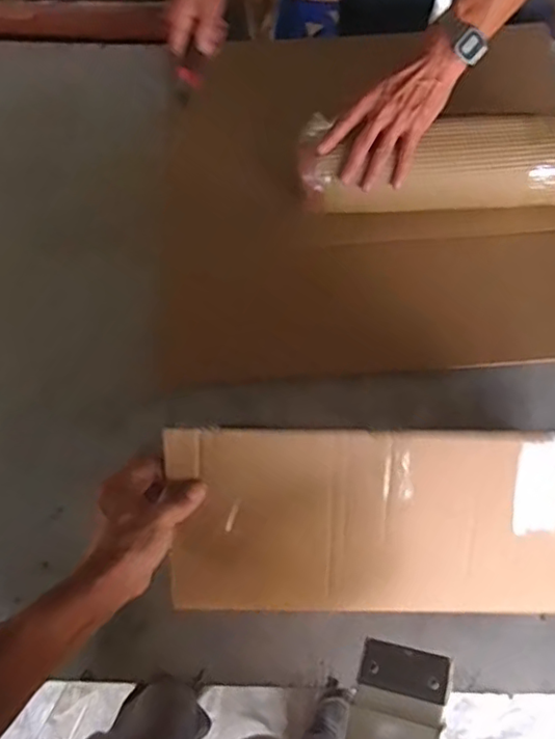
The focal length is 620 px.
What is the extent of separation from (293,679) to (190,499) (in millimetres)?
259

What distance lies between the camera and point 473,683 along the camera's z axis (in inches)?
25.39

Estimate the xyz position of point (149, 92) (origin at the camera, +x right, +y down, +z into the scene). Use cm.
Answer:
(-18.3, -39.7, 92.2)

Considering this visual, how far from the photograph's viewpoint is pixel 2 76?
991 millimetres

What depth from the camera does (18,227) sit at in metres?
0.90

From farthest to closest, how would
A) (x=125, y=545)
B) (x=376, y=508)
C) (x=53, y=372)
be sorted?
(x=53, y=372), (x=376, y=508), (x=125, y=545)

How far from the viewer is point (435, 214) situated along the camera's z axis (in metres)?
0.81

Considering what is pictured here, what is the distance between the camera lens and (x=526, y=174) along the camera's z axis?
0.77m

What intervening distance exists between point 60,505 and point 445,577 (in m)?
0.45

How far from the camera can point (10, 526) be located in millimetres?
747

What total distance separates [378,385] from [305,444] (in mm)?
251

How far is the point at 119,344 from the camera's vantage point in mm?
829

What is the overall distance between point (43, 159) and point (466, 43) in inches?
23.65

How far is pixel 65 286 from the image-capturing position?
0.86 meters

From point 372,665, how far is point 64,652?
22.9 centimetres

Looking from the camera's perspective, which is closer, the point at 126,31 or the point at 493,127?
the point at 493,127

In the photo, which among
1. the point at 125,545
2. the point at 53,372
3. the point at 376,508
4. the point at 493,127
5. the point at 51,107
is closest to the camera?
the point at 125,545

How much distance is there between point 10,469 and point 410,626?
50.5 cm

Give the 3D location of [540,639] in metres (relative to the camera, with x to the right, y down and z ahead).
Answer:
(0.292, 0.300, 0.663)

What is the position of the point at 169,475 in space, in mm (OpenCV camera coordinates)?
(-97, 97, 570)

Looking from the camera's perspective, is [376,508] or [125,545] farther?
[376,508]

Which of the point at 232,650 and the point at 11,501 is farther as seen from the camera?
the point at 11,501

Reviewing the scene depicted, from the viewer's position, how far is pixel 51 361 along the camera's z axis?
0.83 metres
